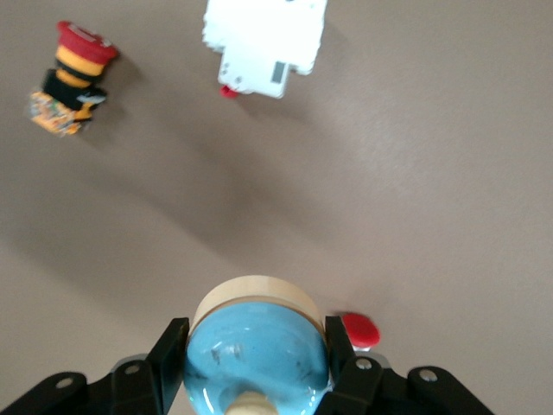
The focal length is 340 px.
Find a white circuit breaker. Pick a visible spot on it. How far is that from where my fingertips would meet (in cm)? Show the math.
Where the fingertips would meet: at (256, 330), depth ≈ 16.4 cm
White circuit breaker: at (266, 41), depth ≈ 22.1 cm
Forward = object depth - fingertip depth = 22.1 - 16.4 = 5.7 cm
Right of the fingertips ≈ 0.3 cm
Down from the fingertips ≈ -17.1 cm
Straight-line distance = √(forward² + right² + down²) = √(5.7² + 0.3² + (-17.1)²) = 18.0 cm
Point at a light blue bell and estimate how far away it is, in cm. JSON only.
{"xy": [259, 367], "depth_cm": 11.5}
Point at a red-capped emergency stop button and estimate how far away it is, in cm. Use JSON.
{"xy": [72, 80], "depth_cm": 24.4}
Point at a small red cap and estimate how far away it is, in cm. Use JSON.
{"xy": [360, 328], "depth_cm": 29.1}
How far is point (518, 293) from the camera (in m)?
0.29
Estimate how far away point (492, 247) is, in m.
0.28
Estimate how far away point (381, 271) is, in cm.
29.6
